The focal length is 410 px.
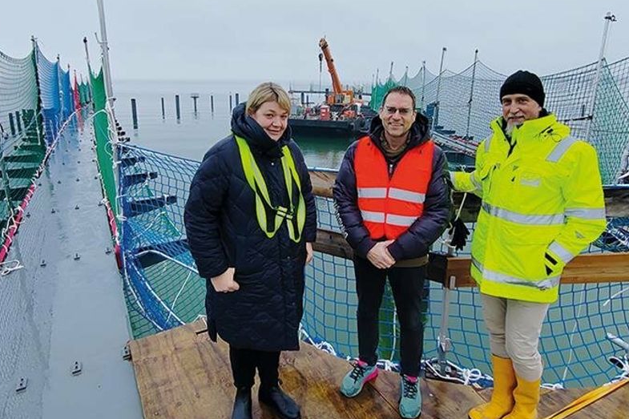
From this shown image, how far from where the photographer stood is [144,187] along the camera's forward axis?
17.5 feet

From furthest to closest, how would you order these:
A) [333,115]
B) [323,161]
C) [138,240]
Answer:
[333,115] > [323,161] > [138,240]

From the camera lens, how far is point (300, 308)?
70.0 inches

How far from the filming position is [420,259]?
1.84 meters

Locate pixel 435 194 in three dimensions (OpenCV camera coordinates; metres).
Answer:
(0.52, -0.07, 1.75)

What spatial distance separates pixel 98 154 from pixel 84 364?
4471mm

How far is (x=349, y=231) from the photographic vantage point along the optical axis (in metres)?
1.83

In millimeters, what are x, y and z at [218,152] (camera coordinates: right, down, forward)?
(-371, -220, 1556)

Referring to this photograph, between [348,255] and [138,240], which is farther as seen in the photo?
[138,240]

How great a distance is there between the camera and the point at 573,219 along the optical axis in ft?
5.07

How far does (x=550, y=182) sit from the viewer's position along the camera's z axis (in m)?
1.55

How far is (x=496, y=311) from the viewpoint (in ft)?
5.97

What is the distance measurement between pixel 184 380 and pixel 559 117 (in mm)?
9971

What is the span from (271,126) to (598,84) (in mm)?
8507

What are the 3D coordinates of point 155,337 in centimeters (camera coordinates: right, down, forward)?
(-95, 76, 243)

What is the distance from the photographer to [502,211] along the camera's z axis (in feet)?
5.45

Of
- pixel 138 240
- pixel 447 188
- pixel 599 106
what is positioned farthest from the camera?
pixel 599 106

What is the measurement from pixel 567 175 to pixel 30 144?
323 inches

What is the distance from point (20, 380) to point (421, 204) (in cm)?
221

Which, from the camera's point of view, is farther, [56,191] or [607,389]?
[56,191]

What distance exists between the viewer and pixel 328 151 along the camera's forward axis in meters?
28.0

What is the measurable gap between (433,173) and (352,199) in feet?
1.22

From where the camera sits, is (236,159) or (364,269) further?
(364,269)
